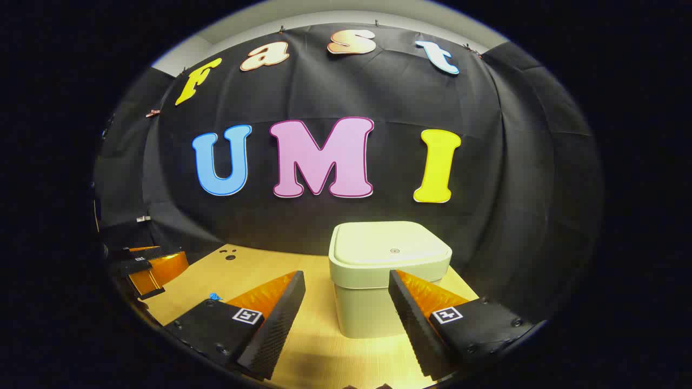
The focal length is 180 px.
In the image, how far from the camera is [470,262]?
0.66 m

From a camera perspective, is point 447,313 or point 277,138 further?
point 277,138

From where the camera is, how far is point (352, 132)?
1.700ft

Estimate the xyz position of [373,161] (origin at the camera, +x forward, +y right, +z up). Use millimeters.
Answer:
(553, 91, 146)

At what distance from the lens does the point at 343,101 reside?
19.14 inches

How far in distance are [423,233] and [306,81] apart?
64.1 cm

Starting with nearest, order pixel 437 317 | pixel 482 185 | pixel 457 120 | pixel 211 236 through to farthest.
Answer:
1. pixel 437 317
2. pixel 457 120
3. pixel 482 185
4. pixel 211 236

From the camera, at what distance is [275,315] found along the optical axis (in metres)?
0.07

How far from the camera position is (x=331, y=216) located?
0.64m

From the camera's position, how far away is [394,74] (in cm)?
44.0

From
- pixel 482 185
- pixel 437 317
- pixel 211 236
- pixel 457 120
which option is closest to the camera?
pixel 437 317

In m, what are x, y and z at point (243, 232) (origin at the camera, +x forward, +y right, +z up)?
(0.711, -0.490, -0.172)

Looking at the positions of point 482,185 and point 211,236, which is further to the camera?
point 211,236

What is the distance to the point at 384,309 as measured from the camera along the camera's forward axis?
23.0 centimetres

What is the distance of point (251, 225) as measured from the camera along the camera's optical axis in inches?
26.85

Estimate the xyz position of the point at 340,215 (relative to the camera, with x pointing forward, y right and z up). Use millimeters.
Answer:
(635, -18, -62)

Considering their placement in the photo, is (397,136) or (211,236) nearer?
(397,136)

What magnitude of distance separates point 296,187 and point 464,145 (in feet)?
2.13

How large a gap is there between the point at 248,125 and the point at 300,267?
66.8 centimetres

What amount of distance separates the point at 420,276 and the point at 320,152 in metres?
0.49

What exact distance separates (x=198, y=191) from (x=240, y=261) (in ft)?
1.39

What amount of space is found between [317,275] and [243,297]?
586 millimetres

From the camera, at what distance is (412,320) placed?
7.3 centimetres
